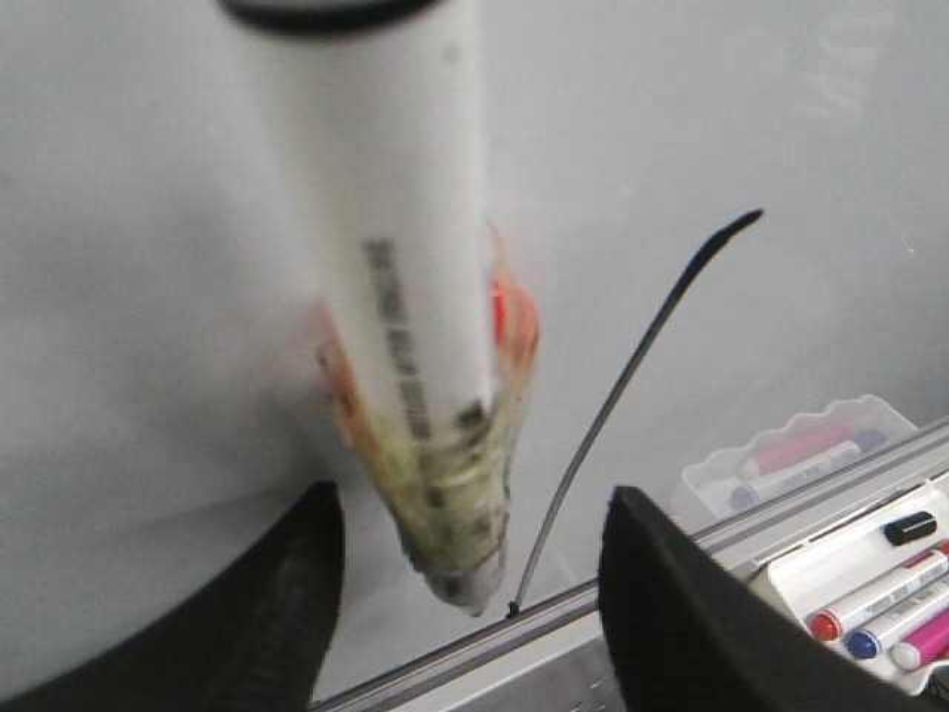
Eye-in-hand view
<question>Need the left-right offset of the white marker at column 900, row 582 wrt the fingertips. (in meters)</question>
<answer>Right 0.266 m.</answer>
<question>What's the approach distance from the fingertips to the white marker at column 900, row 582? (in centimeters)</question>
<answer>27.0 cm.</answer>
